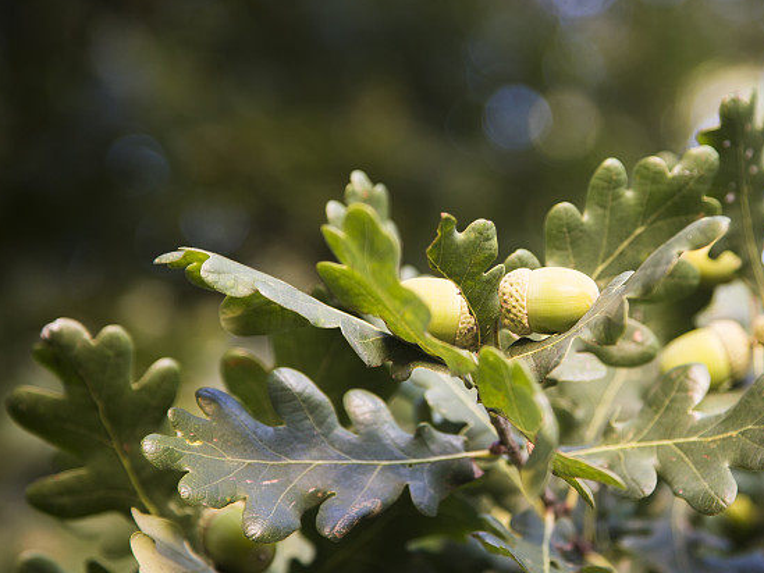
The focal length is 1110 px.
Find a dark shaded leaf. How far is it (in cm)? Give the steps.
Location: (308, 458)
Edges: (144, 449), (472, 469)
Span in pixels = sqrt((472 - 144)**2 + (469 - 449)**2) = 329 px
Real span ~ 8.2 cm
Distance = focal length * real span / span in pixels = 1110 * 8.2 / 329 = 27.7 cm
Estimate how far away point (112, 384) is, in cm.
30.0
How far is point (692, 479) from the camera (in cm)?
27.8
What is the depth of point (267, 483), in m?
0.270
